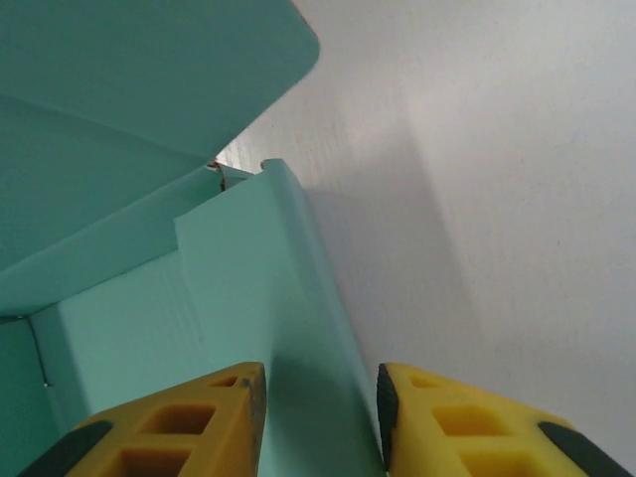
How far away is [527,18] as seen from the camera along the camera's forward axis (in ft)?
0.374

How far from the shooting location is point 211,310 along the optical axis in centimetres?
10.8

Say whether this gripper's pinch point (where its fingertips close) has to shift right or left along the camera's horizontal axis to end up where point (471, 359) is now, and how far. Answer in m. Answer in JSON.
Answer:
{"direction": "right", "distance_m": 0.046}

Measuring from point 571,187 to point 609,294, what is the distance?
0.032 metres

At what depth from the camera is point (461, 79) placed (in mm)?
120

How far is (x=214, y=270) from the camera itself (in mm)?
107

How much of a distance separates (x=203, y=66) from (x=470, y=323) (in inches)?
4.08

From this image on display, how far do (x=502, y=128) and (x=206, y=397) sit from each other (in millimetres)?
109

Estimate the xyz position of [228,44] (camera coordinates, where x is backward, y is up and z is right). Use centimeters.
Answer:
(-6.0, 3.0, -1.4)

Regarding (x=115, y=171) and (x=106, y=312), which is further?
(x=106, y=312)

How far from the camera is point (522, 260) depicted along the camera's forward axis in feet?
0.380

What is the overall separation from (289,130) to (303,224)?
0.050m

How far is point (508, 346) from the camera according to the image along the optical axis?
0.385 feet

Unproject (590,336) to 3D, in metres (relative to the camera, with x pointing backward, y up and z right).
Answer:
(-0.110, -0.028, 0.078)

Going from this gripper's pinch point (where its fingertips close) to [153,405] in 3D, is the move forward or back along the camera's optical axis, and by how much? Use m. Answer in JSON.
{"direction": "back", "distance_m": 0.023}

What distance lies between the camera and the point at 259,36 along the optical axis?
6.1 cm

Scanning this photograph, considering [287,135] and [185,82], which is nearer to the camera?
[185,82]

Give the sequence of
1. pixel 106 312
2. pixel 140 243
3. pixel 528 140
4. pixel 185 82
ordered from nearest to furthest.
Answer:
1. pixel 185 82
2. pixel 528 140
3. pixel 140 243
4. pixel 106 312

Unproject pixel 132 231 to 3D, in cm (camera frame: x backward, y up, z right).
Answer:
(-12.3, 0.2, -6.0)

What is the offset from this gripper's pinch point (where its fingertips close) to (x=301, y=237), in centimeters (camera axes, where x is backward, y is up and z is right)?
(-0.8, 3.6, -0.6)

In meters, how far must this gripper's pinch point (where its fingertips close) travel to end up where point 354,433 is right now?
0.015

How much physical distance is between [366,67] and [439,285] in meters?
0.076

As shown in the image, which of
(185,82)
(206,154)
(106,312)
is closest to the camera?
(185,82)

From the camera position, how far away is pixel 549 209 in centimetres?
11.3

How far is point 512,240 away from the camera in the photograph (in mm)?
117

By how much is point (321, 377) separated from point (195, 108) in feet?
0.225
